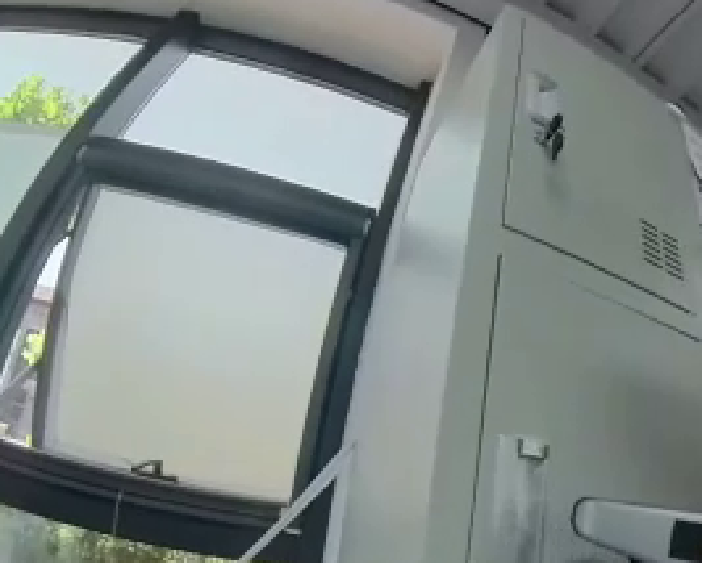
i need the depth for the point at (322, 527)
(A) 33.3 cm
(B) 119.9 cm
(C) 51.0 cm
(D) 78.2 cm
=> (D) 78.2 cm
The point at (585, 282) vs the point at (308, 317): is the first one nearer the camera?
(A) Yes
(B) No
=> (A) Yes
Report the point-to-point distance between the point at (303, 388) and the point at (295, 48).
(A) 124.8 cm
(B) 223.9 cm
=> (A) 124.8 cm
